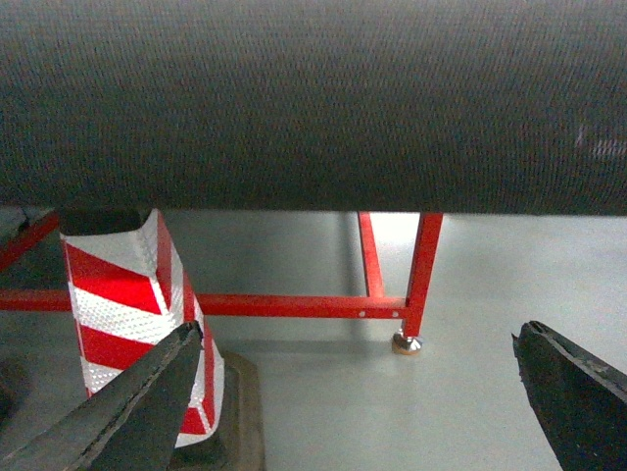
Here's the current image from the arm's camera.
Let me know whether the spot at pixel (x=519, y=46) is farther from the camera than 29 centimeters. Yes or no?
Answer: No.
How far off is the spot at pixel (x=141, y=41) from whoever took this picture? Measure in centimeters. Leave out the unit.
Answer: 13.1
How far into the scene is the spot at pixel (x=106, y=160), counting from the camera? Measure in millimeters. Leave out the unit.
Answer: 143
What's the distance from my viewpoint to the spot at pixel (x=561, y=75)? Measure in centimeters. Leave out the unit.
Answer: 13.2
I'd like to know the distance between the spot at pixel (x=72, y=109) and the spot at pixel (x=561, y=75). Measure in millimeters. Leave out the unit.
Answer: 169
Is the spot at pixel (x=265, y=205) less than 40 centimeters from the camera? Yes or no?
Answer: Yes.
